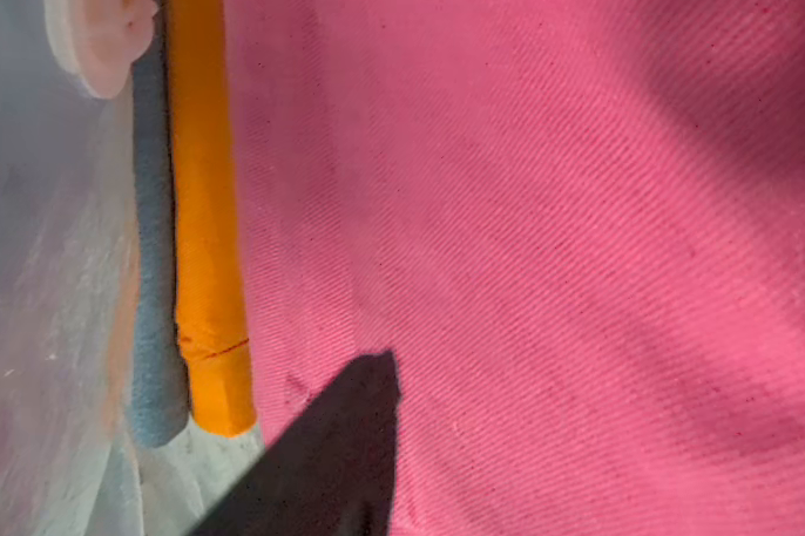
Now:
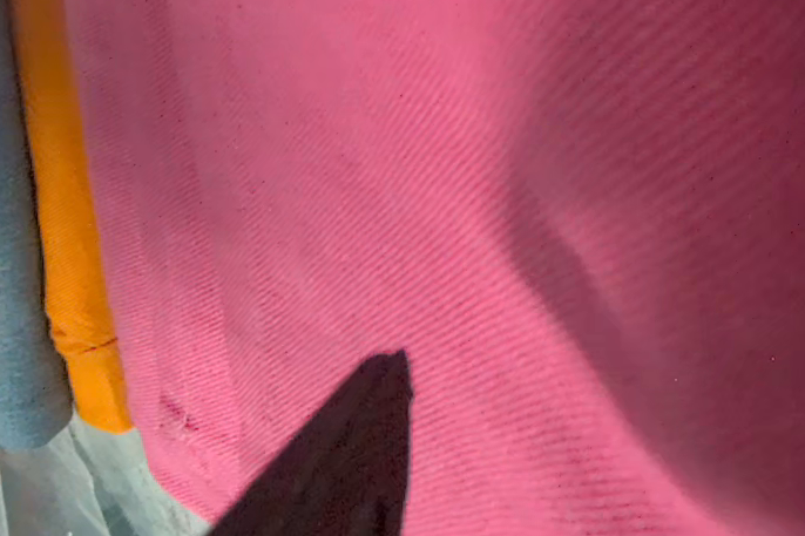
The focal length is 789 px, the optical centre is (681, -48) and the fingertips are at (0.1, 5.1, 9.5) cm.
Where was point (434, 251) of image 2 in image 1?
[541, 203]
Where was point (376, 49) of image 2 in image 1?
[500, 45]
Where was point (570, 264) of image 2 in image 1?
[655, 189]
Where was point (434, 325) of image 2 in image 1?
[536, 268]
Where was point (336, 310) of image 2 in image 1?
[452, 272]
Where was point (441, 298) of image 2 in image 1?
[544, 243]
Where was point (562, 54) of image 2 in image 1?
[649, 28]
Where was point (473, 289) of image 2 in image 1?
[571, 228]
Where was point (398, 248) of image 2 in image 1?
[510, 207]
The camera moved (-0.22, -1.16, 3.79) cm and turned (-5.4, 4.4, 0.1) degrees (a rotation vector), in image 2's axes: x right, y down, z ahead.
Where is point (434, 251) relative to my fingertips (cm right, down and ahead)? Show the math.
Same point in image 1: (541, 203)
Lens distortion: small
With the camera's turn undone = (541, 203) rotated by (5.4, -4.4, -0.1) degrees = (482, 127)
Parallax in y = 127 - 251 = -124 px
Pixels from centre = 127 - (-48) = 175 px
Depth = (focal length * move down - pixels from centre * move ahead) / parallax = (789 * (-1.16) - 175 * 3.79) / (-124) = (-915.24 - 663.25) / (-124) = -1578.49 / (-124) = 12.7 cm
Right of the camera ≈ -4.0 cm
Down from the camera ≈ 4.5 cm
From the fingertips = (right, down, depth) - fingertips = (-4.0, 4.5, 12.7) - (0.1, 5.1, 9.5) = (-4.1, -0.6, 3.2) cm
Would closing now pinch that exact spot? no
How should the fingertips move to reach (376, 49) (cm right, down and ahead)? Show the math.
Same point in image 1: (500, 45)
Lens distortion: small
With the camera's turn undone = (500, 45) rotated by (5.4, -4.4, -0.1) degrees = (436, -28)
Parallax in y = -28 - 49 = -77 px
Pixels from centre = -28 - (-48) = 20 px
Depth = (focal length * move down - pixels from centre * move ahead) / parallax = (789 * (-1.16) - 20 * 3.79) / (-77) = (-915.24 - 75.8) / (-77) = -991.04 / (-77) = 12.9 cm
Right of the camera = (x - centre x) * depth / focal length = (376 - 681) * 12.9 / 789 = -5.0 cm
Down from the camera = (y - centre y) * depth / focal length = (49 - (-48)) * 12.9 / 789 = 1.6 cm
From the fingertips = (right, down, depth) - fingertips = (-5.0, 1.6, 12.9) - (0.1, 5.1, 9.5) = (-5.1, -3.5, 3.4) cm
Would closing now pinch that exact spot? no
